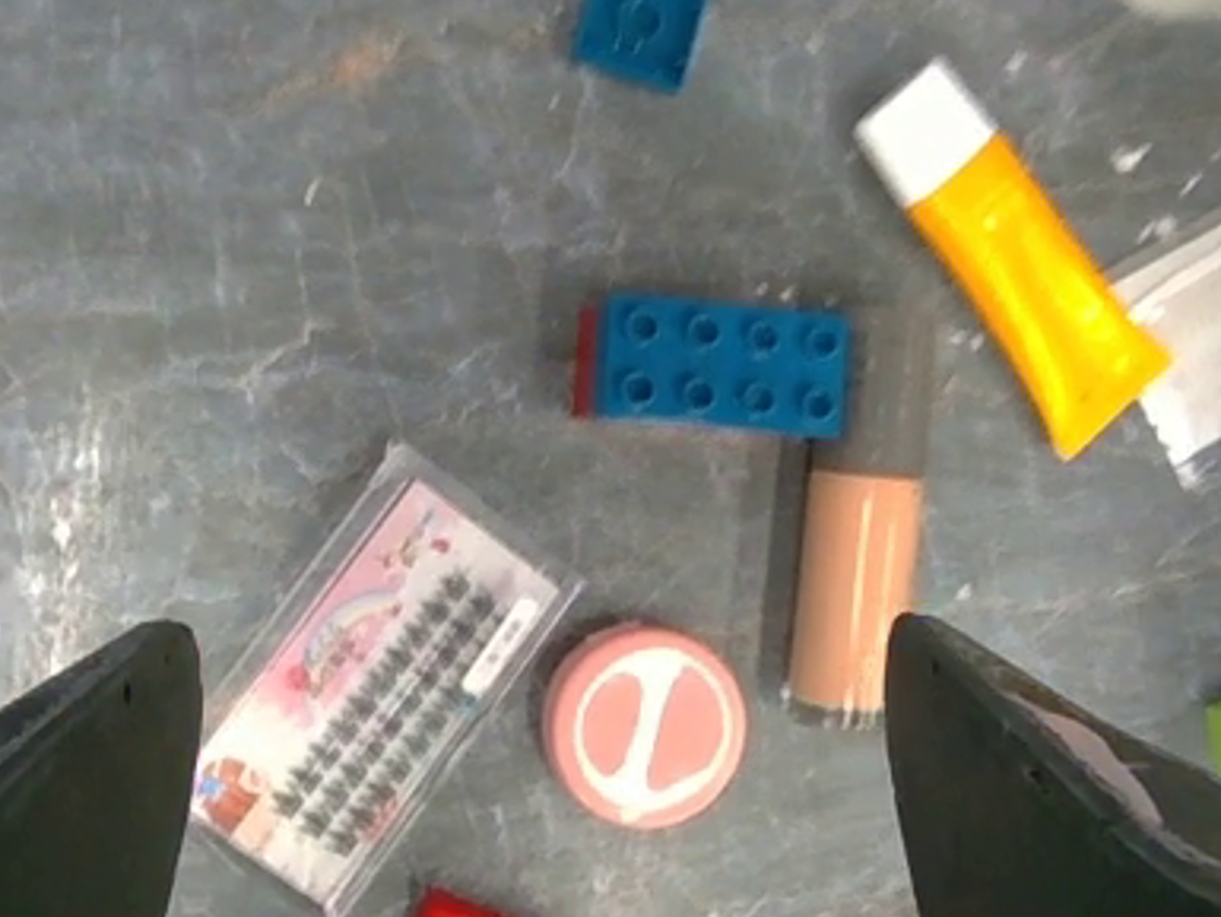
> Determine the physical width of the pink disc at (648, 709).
~5.7 centimeters.
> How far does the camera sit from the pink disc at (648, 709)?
~37.2 centimeters.
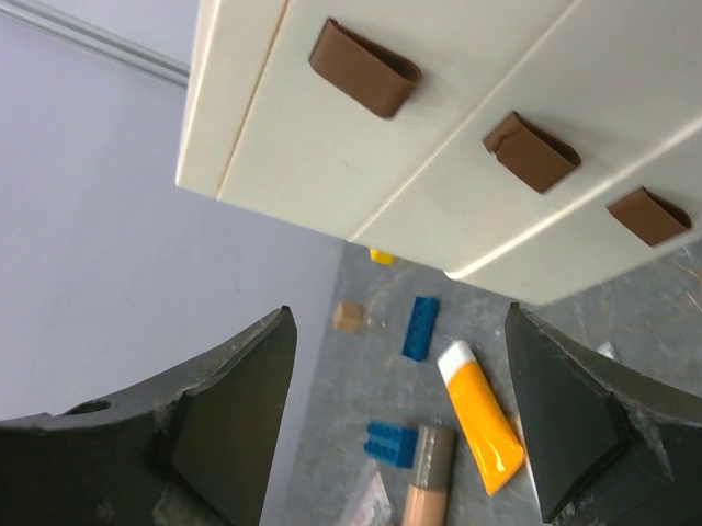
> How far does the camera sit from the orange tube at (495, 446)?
~32.4 centimeters.
